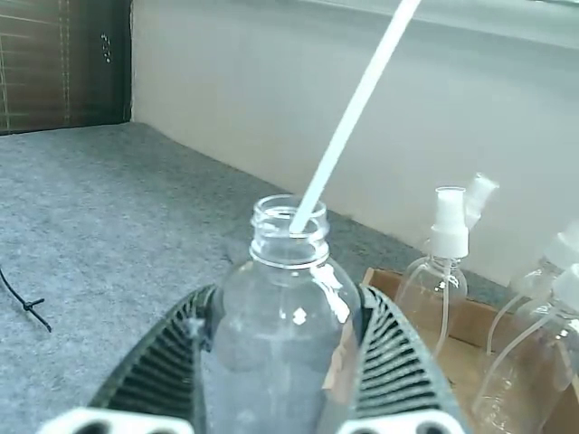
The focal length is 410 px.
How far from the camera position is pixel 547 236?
0.412 metres

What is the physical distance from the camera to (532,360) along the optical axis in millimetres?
245

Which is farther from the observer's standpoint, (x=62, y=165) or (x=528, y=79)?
(x=62, y=165)

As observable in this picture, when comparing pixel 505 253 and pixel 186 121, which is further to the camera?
pixel 186 121

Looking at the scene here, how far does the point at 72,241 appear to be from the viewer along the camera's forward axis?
0.380 metres

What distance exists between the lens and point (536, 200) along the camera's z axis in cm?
41.0

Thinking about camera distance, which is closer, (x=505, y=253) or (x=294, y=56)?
(x=505, y=253)

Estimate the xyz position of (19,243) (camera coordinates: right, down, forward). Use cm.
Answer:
(-24.9, 2.3, 36.3)

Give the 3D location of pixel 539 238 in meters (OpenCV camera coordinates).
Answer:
(0.244, 0.021, 0.417)

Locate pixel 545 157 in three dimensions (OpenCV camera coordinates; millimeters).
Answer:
(238, -58, 396)

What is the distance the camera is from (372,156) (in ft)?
1.624

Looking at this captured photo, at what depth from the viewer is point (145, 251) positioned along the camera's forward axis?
386 millimetres

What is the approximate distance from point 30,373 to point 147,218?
0.704 ft

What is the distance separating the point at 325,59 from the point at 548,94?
0.245m

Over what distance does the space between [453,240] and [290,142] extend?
349mm

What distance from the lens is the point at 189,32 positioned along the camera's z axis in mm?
608

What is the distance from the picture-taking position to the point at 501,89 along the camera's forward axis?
1.316 ft

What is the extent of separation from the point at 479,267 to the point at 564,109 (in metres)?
0.179

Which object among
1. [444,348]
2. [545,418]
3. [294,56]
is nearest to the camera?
[545,418]

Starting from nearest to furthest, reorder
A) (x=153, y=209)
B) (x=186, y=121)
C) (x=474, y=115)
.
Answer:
(x=474, y=115) → (x=153, y=209) → (x=186, y=121)

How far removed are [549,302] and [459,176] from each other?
0.748 ft

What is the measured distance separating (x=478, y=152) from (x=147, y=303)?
35.2 cm

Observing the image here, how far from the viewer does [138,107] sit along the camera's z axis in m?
0.718
